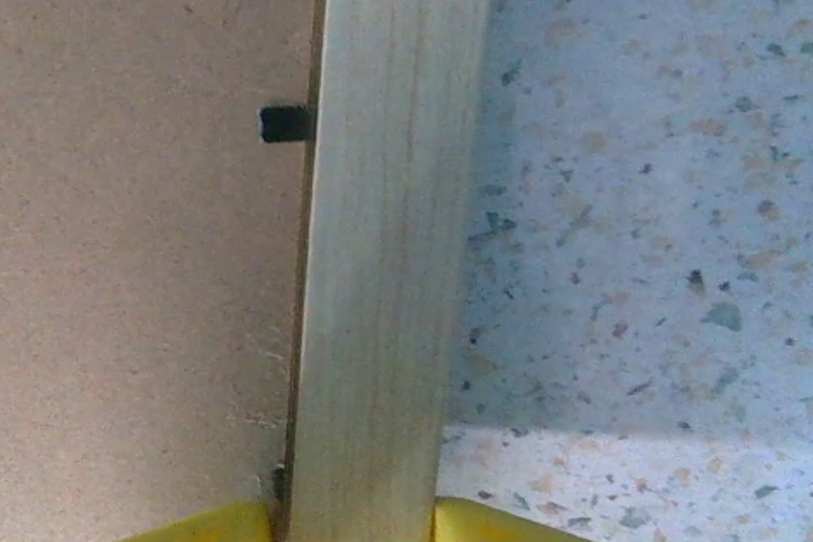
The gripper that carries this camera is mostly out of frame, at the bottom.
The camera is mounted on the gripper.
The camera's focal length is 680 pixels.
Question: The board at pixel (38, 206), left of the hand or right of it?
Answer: Left.

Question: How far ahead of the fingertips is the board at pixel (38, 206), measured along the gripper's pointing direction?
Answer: 1.3 inches.

